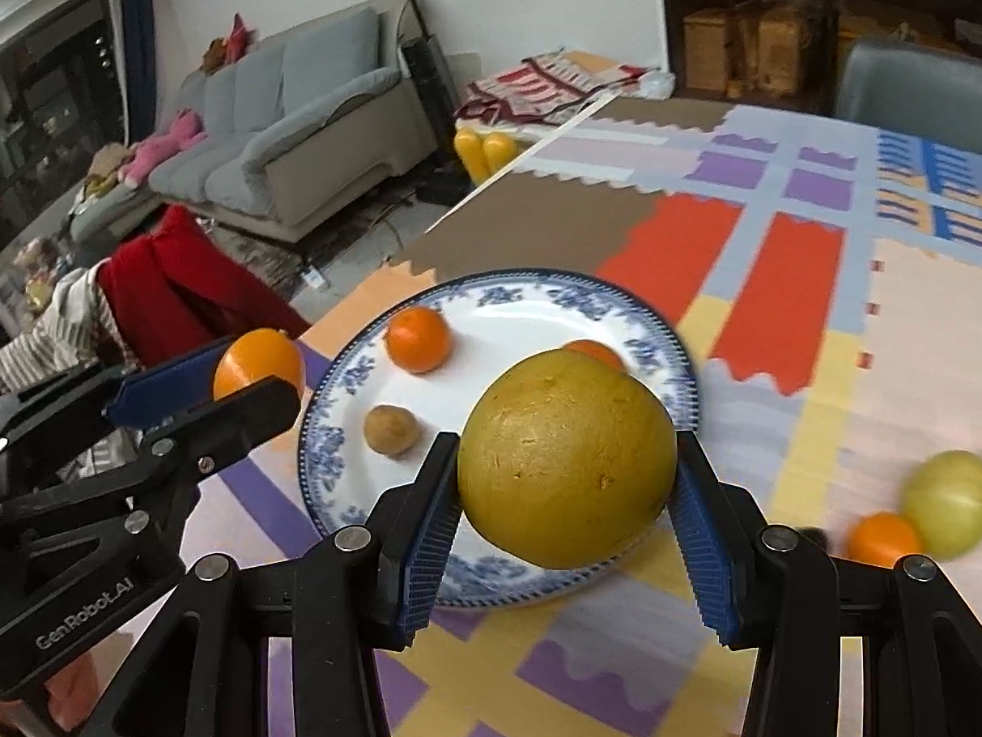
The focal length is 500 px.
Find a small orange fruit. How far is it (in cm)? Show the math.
Position in the image: (419, 341)
Opposite edges: (403, 310), (433, 369)
Apparent size = √((433 − 403)² + (369 − 310)²) = 66 px
Physical size ≈ 3.8 cm
Distance from the camera = focal length × physical size ÷ apparent size = 500 × 3.8 ÷ 66 = 28.8 cm
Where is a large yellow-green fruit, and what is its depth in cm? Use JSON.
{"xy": [567, 451], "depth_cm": 9.0}
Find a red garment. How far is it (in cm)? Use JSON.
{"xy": [176, 294], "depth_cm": 40.6}
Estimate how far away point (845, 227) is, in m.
0.348
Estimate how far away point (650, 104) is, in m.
0.596
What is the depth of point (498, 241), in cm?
39.1
